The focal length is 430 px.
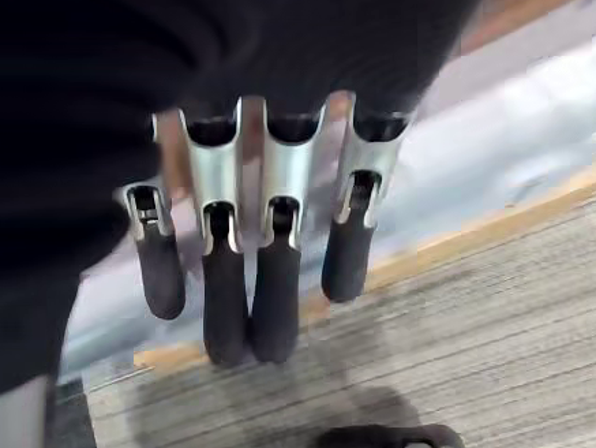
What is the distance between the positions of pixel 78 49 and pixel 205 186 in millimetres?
57

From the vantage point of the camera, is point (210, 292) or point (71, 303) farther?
point (210, 292)

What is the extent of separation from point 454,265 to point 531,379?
0.170m

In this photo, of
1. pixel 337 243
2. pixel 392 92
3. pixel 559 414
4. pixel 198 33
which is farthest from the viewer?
pixel 559 414

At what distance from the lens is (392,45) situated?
0.268 feet

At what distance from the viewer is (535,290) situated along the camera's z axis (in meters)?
0.616

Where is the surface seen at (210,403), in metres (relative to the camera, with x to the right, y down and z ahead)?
(-0.129, 0.271, 0.613)

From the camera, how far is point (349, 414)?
1.957 feet

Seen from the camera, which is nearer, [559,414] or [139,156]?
[139,156]

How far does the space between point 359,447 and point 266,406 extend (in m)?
0.135

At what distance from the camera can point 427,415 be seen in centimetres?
59.4

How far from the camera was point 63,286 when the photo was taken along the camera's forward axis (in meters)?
0.058

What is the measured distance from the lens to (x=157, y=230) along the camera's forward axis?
0.349 feet

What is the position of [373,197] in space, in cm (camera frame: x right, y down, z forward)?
(1.9, -0.6, 11.8)

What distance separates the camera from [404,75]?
0.086 metres

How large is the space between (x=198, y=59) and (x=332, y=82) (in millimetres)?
30

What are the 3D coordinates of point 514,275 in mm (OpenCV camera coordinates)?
(279, 71, 619)

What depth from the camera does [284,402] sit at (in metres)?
0.605

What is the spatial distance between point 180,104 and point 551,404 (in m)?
0.666

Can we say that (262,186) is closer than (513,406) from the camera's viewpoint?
Yes

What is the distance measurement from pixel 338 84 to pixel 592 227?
2.133ft

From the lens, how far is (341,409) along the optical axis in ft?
1.964

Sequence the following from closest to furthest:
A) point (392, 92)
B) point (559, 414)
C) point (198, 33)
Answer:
point (198, 33), point (392, 92), point (559, 414)
